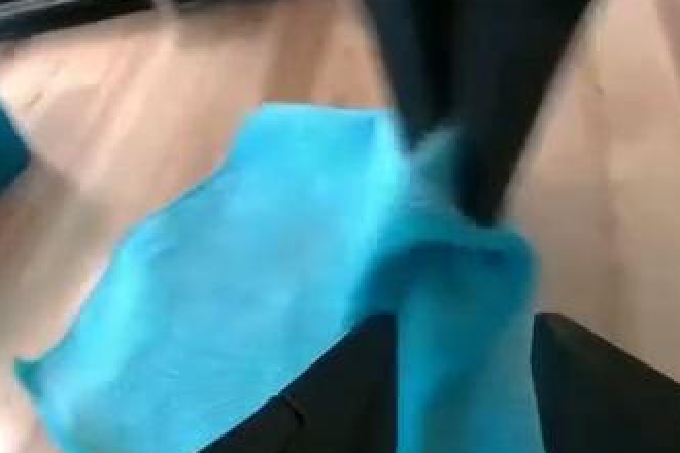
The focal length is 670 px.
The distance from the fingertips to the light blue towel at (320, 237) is 19.5 cm.
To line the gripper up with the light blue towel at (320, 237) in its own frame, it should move 5.3 cm to the left and 4.9 cm down.
